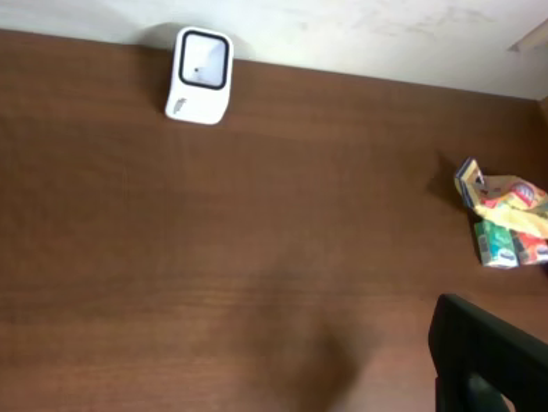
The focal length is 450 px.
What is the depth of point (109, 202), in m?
0.616
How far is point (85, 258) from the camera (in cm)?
57.4
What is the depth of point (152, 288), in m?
0.582
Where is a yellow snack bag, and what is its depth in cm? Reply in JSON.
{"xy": [504, 198], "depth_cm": 75.3}
